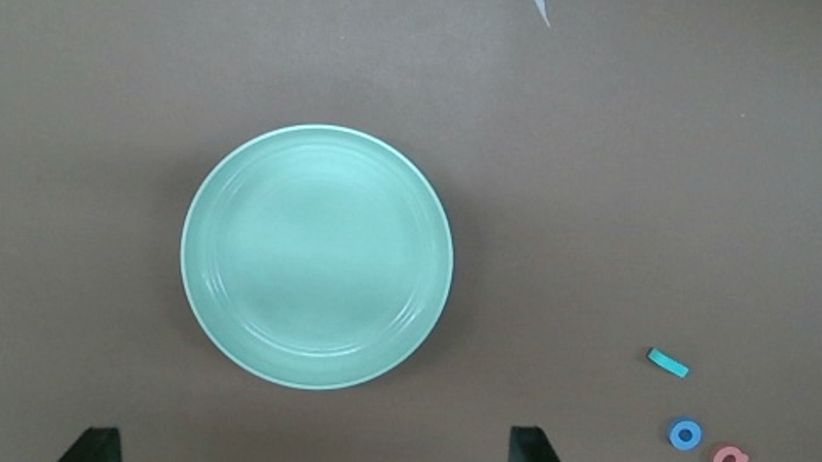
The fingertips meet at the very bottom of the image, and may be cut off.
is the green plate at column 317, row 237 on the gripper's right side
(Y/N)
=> N
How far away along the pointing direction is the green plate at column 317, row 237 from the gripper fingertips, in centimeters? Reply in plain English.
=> Counting only the direction the gripper points, the green plate at column 317, row 237 is ahead of the jaw tips by 33.4 cm.
